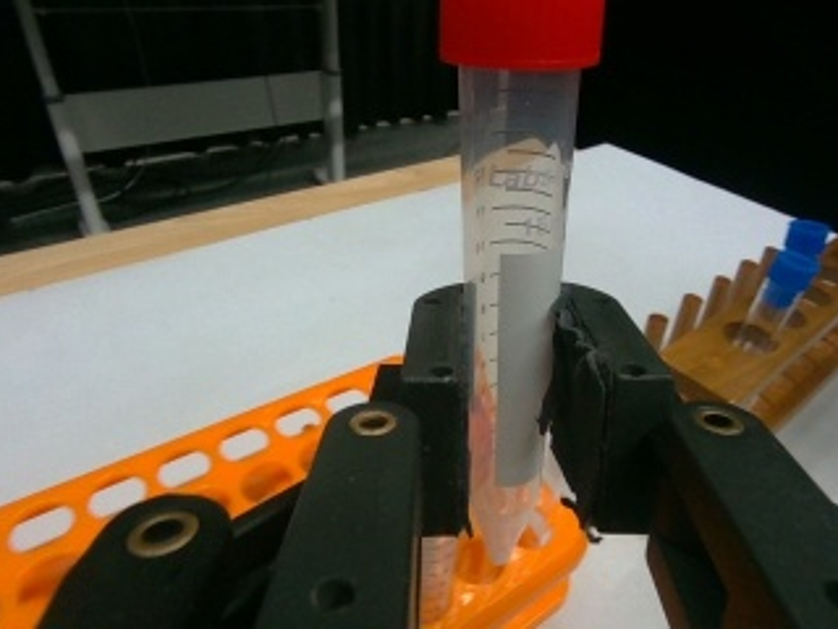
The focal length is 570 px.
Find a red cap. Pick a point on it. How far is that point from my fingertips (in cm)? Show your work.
Where the fingertips would meet: at (507, 353), depth ≈ 11.4 cm
Red cap: at (498, 32), depth ≈ 6.6 cm
Forward = object depth - fingertip depth = 6.6 - 11.4 = -4.8 cm
Right of the fingertips ≈ -0.5 cm
Down from the fingertips ≈ -4.1 cm
Straight-line distance = √(forward² + right² + down²) = √((-4.8)² + (-0.5)² + (-4.1)²) = 6.3 cm
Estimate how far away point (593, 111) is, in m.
1.354
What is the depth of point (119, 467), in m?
0.206
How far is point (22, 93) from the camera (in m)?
1.685
